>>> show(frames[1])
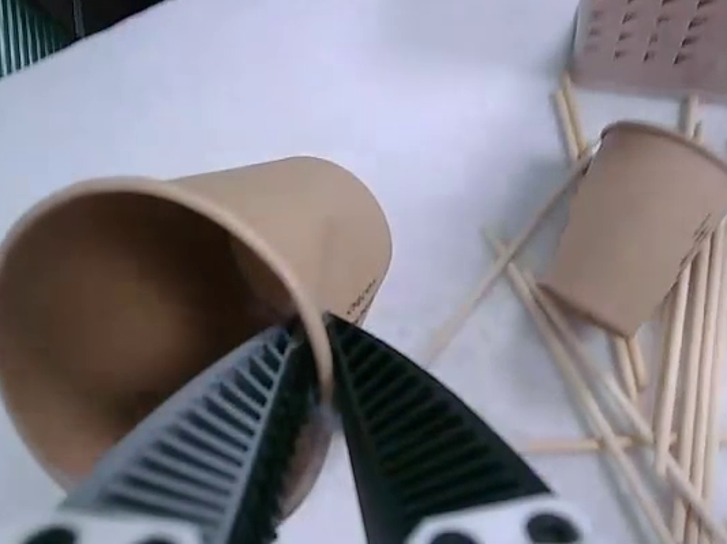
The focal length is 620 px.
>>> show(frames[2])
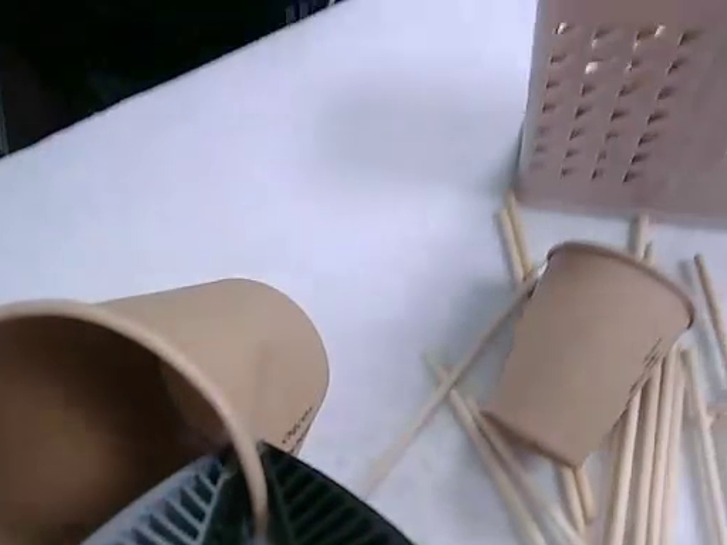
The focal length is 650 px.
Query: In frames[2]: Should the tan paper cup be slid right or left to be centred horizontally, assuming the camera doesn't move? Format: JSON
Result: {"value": "left"}
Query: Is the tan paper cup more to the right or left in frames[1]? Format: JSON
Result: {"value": "right"}
